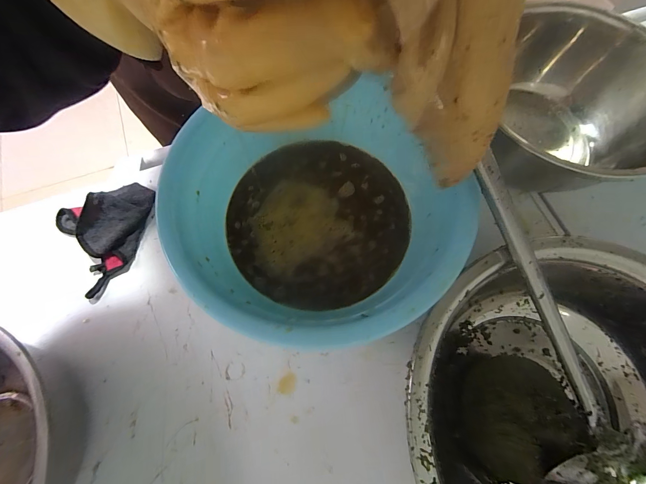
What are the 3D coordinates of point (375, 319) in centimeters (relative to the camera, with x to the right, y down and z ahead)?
(5.0, 7.4, 28.3)

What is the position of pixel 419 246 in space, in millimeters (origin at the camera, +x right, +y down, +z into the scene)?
(121, 6, 373)

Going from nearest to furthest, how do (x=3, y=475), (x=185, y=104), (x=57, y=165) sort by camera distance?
(x=3, y=475) < (x=185, y=104) < (x=57, y=165)

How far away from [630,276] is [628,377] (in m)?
0.138

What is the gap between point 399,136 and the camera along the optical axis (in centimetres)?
40.2

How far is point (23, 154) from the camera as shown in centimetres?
144.3

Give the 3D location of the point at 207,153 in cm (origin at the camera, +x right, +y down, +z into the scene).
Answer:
(-14.3, -10.9, 37.0)

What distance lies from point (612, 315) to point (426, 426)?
284 mm

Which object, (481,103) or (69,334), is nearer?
(481,103)

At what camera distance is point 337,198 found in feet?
1.433

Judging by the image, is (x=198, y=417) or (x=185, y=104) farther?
(x=185, y=104)

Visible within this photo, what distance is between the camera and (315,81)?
0.452 feet

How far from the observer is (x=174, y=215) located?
1.065 feet

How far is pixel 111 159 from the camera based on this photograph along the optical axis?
1.496m

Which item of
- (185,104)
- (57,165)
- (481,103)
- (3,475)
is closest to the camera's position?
(481,103)

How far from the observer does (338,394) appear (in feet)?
1.211

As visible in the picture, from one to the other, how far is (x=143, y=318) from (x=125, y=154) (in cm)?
147.0

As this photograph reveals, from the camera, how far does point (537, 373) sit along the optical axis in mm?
320

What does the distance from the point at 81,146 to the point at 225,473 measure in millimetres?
1743

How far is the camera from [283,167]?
17.62 inches

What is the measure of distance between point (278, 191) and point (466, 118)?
1.034 feet

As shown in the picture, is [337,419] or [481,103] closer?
[481,103]

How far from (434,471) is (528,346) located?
23.3 cm
